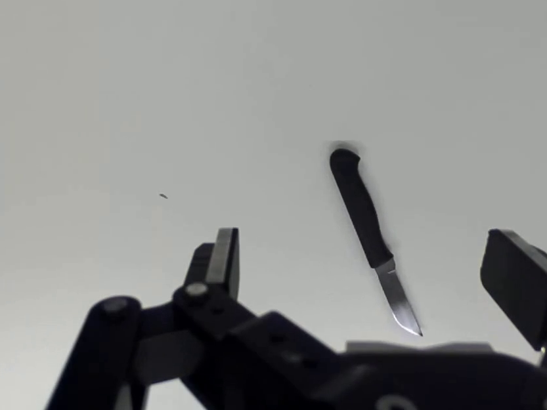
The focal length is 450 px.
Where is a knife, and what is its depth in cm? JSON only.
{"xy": [379, 248], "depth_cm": 36.8}
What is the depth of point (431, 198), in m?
0.363
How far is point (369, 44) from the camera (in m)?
0.347
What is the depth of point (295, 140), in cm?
36.6
